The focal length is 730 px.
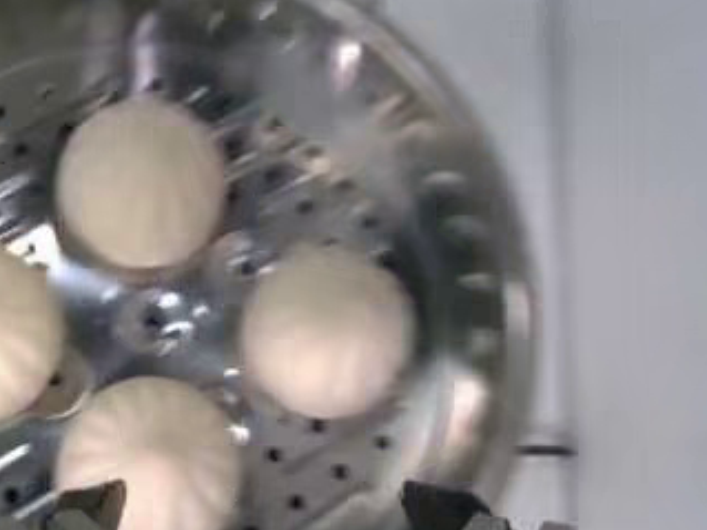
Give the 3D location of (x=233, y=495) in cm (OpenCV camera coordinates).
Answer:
(-4.7, 9.0, 27.4)

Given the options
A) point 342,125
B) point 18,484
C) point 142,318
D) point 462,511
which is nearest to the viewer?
point 462,511

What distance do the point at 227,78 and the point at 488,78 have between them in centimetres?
31.5

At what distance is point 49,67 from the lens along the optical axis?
0.341 metres

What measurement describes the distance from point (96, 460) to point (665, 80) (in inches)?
17.65

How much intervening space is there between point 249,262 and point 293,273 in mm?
36

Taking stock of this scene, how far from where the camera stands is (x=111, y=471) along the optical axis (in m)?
0.255

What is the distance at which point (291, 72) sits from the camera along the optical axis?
35.7cm

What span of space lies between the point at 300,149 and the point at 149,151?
0.296 feet

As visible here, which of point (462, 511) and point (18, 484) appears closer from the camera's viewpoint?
point (462, 511)

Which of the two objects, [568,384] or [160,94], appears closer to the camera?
[160,94]

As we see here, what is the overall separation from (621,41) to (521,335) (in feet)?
1.196

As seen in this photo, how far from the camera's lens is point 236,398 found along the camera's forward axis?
0.324 meters

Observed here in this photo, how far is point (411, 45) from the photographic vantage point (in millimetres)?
326

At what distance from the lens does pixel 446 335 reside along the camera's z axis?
341 millimetres

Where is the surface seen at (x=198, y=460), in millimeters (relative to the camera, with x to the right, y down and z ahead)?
(-59, 74, 265)

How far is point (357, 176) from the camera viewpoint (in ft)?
1.207

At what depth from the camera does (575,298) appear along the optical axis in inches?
22.34

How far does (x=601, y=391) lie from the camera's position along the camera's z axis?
1.705ft

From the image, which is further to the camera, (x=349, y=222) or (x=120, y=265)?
(x=349, y=222)

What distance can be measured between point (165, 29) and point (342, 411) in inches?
7.86

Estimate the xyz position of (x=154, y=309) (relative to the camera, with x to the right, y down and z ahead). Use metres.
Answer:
(-0.092, 0.020, 0.324)

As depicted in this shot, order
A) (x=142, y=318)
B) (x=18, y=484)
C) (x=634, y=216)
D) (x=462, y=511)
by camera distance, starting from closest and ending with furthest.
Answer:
(x=462, y=511) < (x=18, y=484) < (x=142, y=318) < (x=634, y=216)
